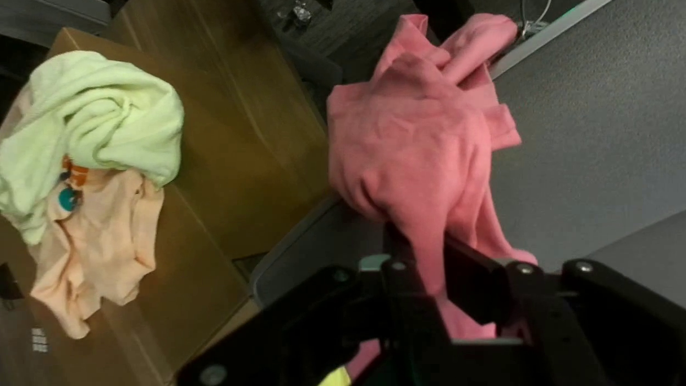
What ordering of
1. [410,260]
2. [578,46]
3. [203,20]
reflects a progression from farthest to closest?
1. [203,20]
2. [578,46]
3. [410,260]

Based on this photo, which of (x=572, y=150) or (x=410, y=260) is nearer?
(x=410, y=260)

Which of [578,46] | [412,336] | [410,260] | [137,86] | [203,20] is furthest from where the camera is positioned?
[203,20]

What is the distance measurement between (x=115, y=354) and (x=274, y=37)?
563mm

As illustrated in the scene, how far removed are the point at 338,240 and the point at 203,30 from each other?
2.213ft

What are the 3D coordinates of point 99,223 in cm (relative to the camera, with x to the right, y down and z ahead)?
(-29.6, 3.7, 49.1)

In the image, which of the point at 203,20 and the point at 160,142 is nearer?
the point at 160,142

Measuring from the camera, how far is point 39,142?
1.539 feet

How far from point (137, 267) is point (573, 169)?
45.3cm

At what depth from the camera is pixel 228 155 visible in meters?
0.611

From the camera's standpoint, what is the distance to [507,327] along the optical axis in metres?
0.097

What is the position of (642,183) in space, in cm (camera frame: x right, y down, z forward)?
(16.1, -0.5, 21.7)

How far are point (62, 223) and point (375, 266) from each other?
0.520 meters

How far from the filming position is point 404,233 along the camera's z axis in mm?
154

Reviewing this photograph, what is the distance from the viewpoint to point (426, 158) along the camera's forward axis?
16.0 cm

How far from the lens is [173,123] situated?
48.0cm

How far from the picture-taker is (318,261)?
29.5 centimetres

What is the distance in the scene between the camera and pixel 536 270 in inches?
4.79

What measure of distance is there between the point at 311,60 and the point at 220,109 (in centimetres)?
59.3

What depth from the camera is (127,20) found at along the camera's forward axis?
89.4 cm

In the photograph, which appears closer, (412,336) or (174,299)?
(412,336)

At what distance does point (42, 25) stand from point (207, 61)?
72.05 inches

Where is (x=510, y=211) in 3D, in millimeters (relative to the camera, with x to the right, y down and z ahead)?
(101, 11, 242)
